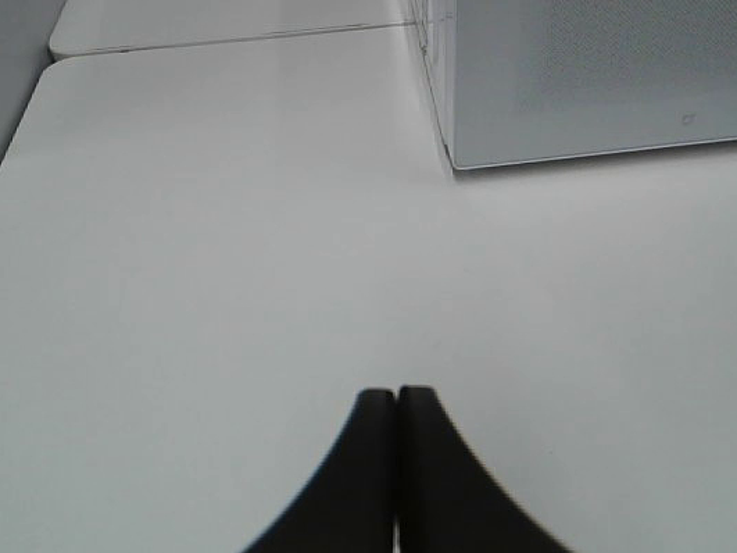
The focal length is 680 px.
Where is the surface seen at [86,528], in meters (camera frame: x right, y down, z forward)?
(-0.147, 0.132, 0.372)

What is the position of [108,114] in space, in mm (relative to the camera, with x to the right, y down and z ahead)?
(-229, -143, 615)

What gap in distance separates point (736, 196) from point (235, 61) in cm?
45.1

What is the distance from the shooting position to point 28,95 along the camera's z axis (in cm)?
65.7

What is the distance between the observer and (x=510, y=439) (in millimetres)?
381

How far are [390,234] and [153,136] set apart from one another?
23.8 cm

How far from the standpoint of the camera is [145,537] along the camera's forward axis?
14.41 inches

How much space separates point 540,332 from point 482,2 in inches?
8.10

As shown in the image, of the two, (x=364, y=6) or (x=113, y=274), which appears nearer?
(x=113, y=274)

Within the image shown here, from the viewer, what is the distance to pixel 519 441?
0.38 meters

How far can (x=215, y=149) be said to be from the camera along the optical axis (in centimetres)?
57.2

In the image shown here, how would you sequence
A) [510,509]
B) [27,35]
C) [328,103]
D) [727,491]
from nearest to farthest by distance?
[510,509] → [727,491] → [328,103] → [27,35]

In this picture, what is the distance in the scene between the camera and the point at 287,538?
74 millimetres

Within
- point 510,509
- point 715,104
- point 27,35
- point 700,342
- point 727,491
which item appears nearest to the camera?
point 510,509

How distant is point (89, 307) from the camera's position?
47.2 cm

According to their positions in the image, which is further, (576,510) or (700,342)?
(700,342)

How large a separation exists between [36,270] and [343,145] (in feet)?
0.81

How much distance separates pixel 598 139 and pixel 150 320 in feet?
1.12

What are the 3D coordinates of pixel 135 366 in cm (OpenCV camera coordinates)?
(-14.5, 5.6, 43.7)

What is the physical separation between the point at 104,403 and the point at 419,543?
1.251 ft

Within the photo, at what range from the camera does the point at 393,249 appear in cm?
48.1

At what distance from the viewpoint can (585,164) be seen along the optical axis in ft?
1.71

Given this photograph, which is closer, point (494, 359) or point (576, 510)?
point (576, 510)
